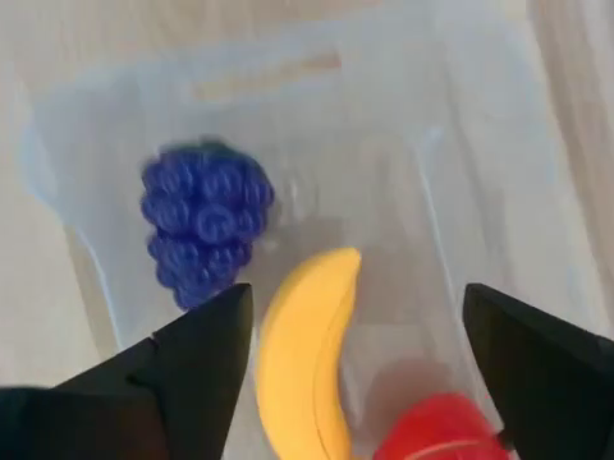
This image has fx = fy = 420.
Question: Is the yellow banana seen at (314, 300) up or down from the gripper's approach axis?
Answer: down

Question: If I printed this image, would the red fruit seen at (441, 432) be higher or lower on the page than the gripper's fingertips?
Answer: lower

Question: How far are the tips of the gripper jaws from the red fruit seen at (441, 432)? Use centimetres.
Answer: roughly 7.5 centimetres

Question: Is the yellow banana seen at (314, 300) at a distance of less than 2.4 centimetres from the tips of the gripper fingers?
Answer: no

